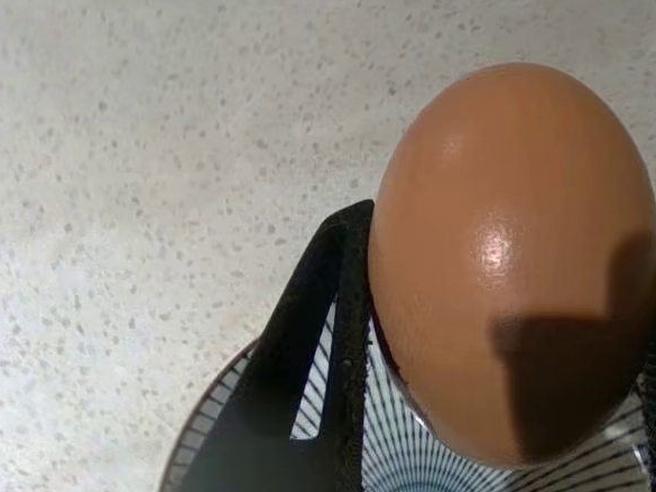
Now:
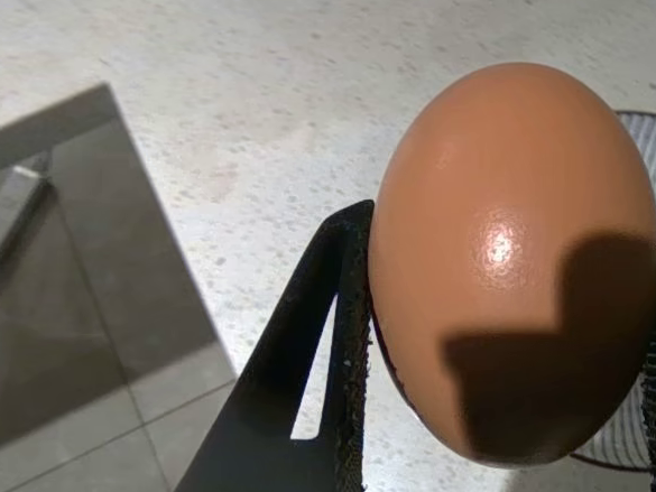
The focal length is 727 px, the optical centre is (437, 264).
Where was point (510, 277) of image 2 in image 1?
moved
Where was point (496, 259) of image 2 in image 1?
moved
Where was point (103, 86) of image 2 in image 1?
out of view
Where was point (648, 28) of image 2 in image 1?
hidden
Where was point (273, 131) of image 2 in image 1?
[15, 228]
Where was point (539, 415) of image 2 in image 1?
on the gripper
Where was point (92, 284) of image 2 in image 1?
hidden
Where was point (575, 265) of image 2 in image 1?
moved
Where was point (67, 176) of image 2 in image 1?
hidden
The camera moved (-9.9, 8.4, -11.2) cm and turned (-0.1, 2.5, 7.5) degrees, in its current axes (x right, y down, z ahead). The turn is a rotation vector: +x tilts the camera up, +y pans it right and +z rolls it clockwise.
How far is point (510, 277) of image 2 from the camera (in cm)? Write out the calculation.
In image 1: it moved, so can't triangulate
Depth by eye: about 8.8 cm
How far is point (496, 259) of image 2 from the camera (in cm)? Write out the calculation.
In image 1: it moved, so can't triangulate
Depth by eye: about 8.8 cm
